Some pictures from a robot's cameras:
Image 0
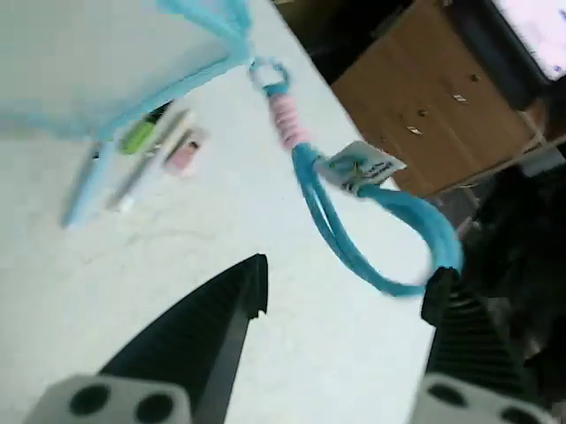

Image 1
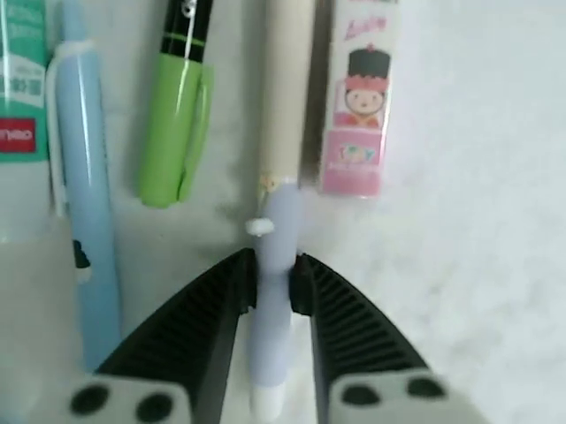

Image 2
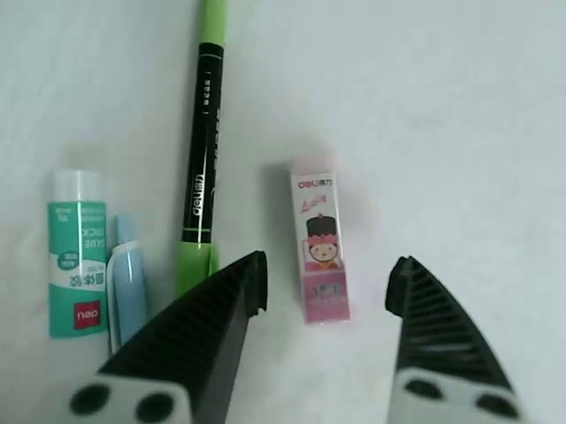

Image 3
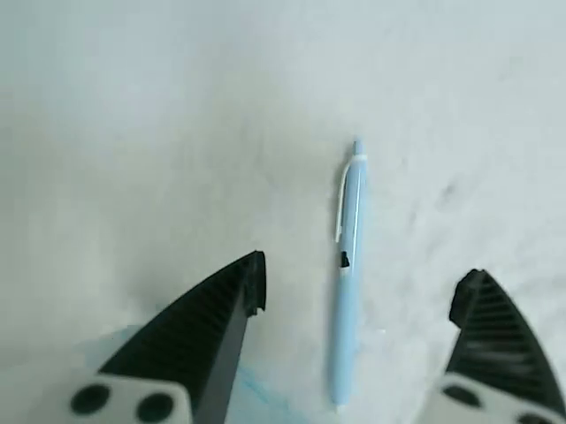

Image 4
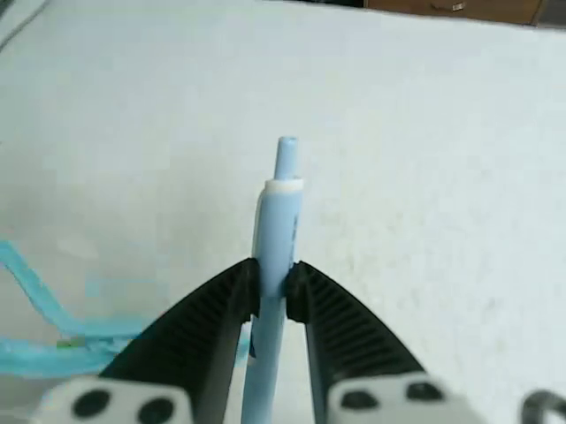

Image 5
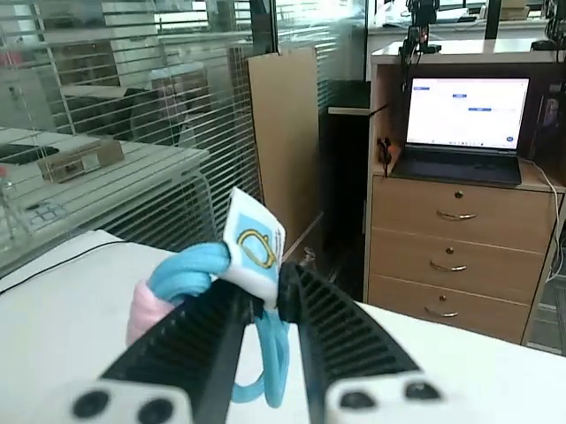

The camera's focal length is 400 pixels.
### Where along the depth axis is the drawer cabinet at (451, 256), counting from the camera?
125.3cm.

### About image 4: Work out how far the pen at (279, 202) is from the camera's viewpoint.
13.6cm.

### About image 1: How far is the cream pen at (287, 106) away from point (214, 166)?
3.8cm.

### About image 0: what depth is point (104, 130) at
40.4cm.

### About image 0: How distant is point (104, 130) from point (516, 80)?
104.1cm.

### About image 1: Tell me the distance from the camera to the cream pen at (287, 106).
13.5cm.

